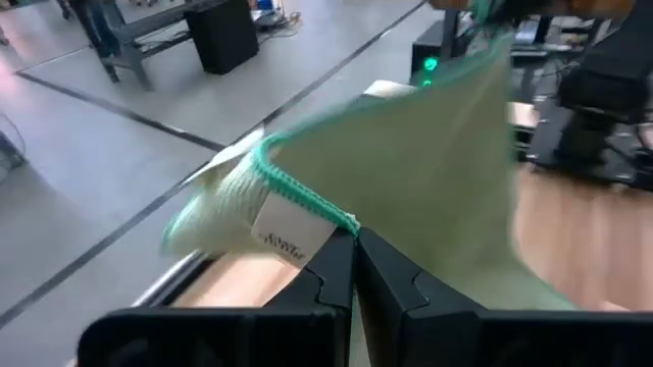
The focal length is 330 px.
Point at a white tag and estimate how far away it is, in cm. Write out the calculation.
Position in the image: (289, 228)
Opposite edges: (279, 253), (303, 208)
Apparent size = √((303 − 279)² + (253 − 208)²) = 51 px
Physical size ≈ 1.7 cm
Distance = focal length × physical size ÷ apparent size = 330 × 1.7 ÷ 51 = 11.0 cm
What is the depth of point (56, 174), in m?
2.165
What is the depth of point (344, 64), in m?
2.914
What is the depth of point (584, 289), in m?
0.340
